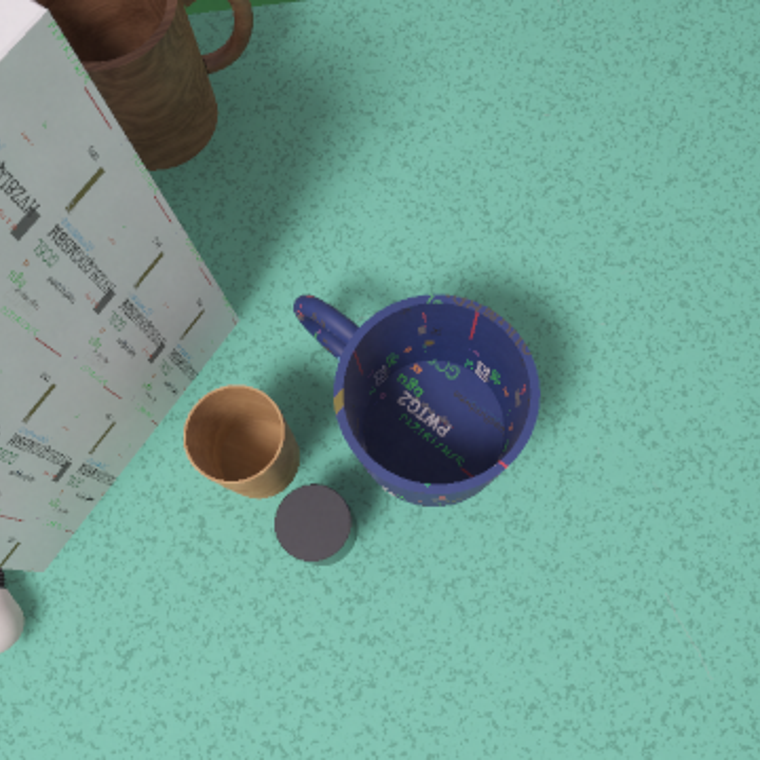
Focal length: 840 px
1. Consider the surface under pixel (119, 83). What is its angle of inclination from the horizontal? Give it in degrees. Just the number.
89
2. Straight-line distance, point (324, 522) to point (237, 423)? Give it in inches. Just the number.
3
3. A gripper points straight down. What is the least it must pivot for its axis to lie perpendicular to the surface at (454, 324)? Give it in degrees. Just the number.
87
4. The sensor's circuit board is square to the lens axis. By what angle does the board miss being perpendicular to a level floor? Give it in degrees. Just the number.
74
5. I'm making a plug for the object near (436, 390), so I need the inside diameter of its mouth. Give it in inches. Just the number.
3
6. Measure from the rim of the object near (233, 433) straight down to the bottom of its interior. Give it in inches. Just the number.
2
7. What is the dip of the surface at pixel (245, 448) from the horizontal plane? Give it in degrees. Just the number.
0
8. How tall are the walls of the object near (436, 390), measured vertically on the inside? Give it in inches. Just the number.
3
